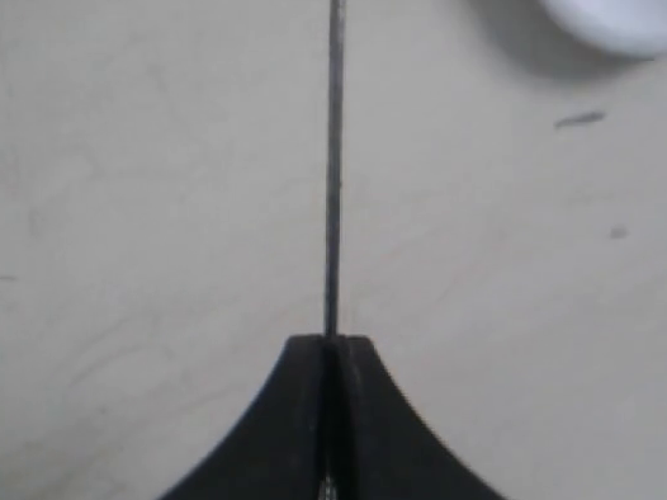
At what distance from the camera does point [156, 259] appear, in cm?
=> approx. 17.5cm
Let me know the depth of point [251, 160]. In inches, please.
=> approx. 6.8in
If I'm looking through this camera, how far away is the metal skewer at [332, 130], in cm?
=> approx. 17.3cm
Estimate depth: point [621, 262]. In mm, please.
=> approx. 175mm
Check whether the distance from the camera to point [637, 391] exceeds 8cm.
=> yes
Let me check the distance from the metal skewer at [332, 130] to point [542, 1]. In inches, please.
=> approx. 2.6in
